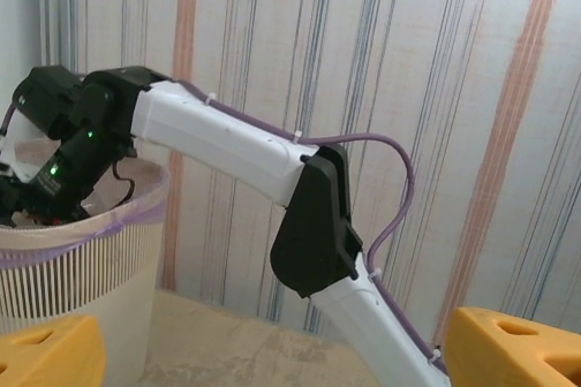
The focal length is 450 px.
Give me the fingertip distance to the pale pink bin located at (29, 285). Tell me briefly. -> 42.1 centimetres away.
